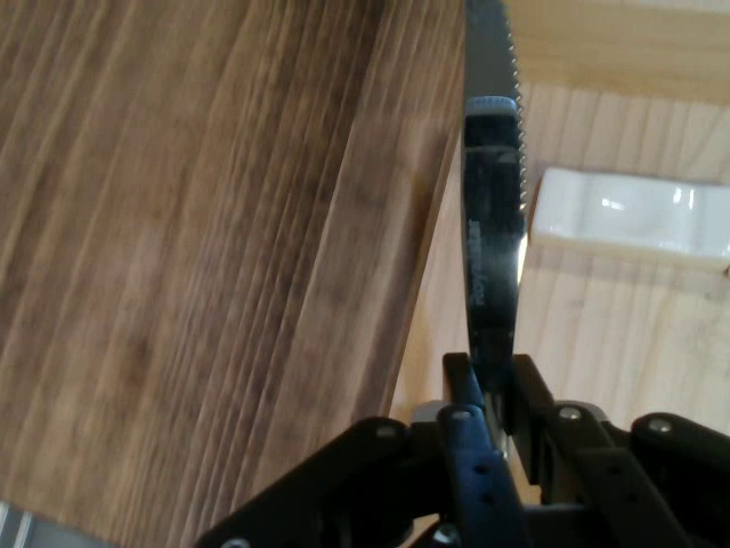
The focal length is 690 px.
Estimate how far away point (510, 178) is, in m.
0.15
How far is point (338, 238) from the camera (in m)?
0.33
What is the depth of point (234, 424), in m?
0.32
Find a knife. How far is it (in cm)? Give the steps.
Location: (493, 171)
Endpoints: (462, 220), (524, 220)
Apparent span = 524 - 462 = 62 px
Actual span ≈ 1.4 cm
Depth = focal length × actual span / apparent span = 690 × 1.4 / 62 = 15.6 cm
